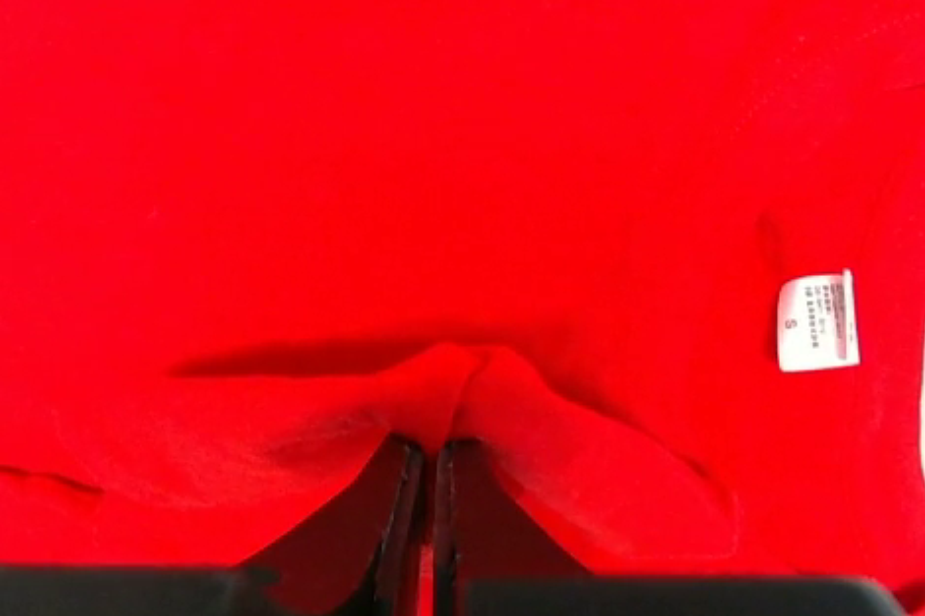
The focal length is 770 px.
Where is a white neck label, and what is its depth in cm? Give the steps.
Position in the image: (817, 319)
Endpoints: (811, 275), (820, 369)
Size in the image = √((820 − 811)² + (369 − 275)²) = 94 px
Real size ≈ 2.6 cm
Depth = focal length × real size / size in the image = 770 × 2.6 / 94 = 21.3 cm
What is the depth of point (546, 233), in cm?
21.2
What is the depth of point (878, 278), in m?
0.215
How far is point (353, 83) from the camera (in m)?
0.201
